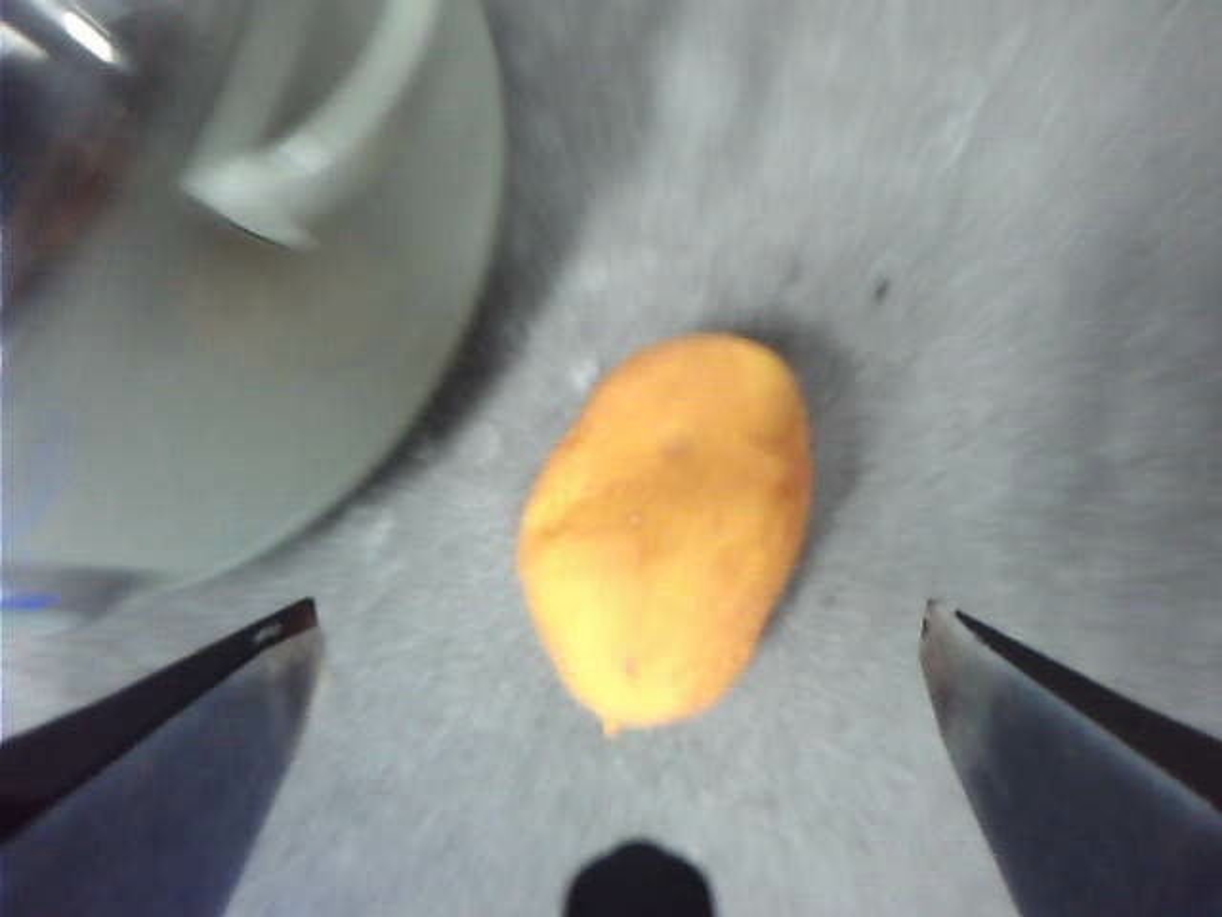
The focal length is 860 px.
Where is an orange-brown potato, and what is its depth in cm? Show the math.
Position in the image: (669, 507)
Opposite edges: (580, 699), (753, 342)
Size in the image = √((753 − 580)² + (699 − 342)²) = 397 px
Physical size ≈ 9.3 cm
Depth = focal length × physical size / size in the image = 860 × 9.3 / 397 = 20.1 cm
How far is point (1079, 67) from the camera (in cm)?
23.0
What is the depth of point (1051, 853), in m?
0.102
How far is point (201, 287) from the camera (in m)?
0.162
